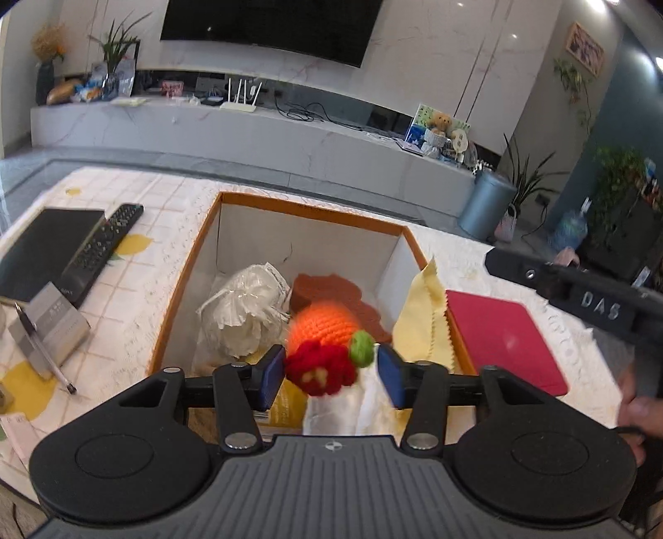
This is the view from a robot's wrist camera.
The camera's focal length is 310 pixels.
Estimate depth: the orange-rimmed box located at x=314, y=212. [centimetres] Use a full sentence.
The orange-rimmed box located at x=314, y=212 appears at a camera distance of 29.8 centimeters.
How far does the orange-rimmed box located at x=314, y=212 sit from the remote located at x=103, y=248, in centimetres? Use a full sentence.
The straight-line distance between the remote located at x=103, y=248 and the orange-rimmed box located at x=314, y=212 is 26.5 centimeters.
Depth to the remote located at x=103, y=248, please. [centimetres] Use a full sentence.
The image puts the remote located at x=103, y=248 at a depth of 30.3 centimeters.
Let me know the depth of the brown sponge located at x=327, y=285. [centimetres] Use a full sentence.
The brown sponge located at x=327, y=285 sits 32.0 centimeters from the camera.
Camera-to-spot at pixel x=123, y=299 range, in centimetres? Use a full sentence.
The distance from the camera to the spot at pixel x=123, y=299 comes out to 27.7 centimeters.
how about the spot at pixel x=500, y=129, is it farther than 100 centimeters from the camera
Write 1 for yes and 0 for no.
1
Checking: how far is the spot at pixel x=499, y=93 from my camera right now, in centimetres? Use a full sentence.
The depth at the spot at pixel x=499, y=93 is 148.2 centimeters.
